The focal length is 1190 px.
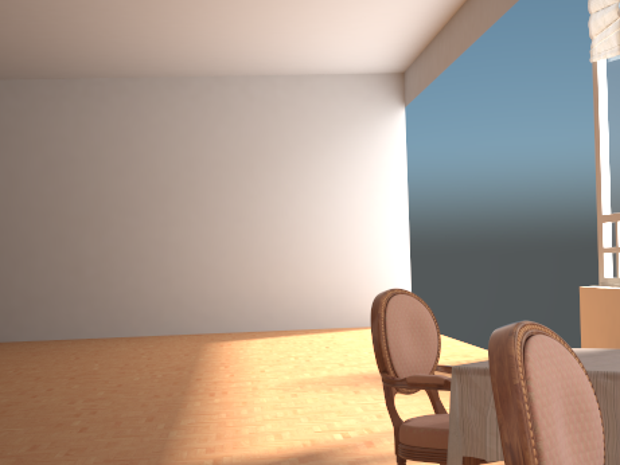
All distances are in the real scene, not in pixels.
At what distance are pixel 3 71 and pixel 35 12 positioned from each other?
13.8ft

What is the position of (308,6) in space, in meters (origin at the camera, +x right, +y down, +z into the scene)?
(-0.01, -2.60, 13.88)

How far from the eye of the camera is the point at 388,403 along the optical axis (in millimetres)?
4490

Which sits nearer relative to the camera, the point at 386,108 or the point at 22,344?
the point at 22,344

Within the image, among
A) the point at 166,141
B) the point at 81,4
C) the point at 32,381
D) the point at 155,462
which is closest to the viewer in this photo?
the point at 155,462

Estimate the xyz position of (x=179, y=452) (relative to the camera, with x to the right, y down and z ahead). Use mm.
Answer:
(-736, 1244, 6738)

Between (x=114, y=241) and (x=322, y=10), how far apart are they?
20.1 feet

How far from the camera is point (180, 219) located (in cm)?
1867

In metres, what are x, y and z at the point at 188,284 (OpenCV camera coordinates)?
(-1.88, 0.81, 18.65)

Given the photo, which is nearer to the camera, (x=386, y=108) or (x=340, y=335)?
(x=340, y=335)

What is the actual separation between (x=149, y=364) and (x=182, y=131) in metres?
6.46

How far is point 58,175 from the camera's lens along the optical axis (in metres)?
18.6

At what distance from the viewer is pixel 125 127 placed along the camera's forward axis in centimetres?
1867

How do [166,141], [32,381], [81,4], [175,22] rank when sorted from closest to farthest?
1. [32,381]
2. [81,4]
3. [175,22]
4. [166,141]

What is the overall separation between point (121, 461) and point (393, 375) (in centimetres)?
250

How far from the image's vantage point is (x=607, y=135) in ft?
27.6

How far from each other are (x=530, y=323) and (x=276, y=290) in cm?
1677

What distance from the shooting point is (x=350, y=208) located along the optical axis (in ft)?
61.8

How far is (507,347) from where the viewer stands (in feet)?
6.19

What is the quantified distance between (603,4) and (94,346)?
10304mm

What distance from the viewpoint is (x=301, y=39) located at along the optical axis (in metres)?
15.9

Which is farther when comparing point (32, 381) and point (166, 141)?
point (166, 141)

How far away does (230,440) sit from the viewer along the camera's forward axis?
712 cm
